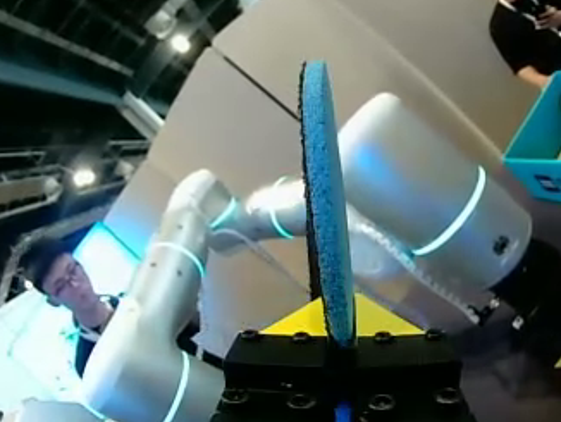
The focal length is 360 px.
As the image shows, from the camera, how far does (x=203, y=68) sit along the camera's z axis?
5.409ft

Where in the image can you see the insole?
(320, 188)

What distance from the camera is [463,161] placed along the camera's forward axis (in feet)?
0.876

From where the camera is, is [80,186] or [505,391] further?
[80,186]

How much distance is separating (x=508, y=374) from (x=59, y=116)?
629.9 cm

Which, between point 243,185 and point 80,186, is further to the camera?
point 80,186

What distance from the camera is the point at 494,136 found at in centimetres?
178.9

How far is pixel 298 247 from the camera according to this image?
2.005 metres

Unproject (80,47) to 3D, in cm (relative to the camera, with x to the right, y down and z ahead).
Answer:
(-317.9, -230.0, 451.9)

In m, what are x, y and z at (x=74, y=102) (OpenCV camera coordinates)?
(-3.423, -1.593, 5.042)

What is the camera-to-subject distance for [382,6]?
1.640 metres

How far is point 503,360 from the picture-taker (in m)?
0.523

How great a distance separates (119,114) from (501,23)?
629.7 centimetres

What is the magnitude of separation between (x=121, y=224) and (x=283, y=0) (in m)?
1.538

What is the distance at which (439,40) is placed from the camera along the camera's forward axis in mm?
1641

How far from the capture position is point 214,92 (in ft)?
5.551

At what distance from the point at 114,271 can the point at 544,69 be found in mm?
2399

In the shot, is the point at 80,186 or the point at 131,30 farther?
the point at 80,186
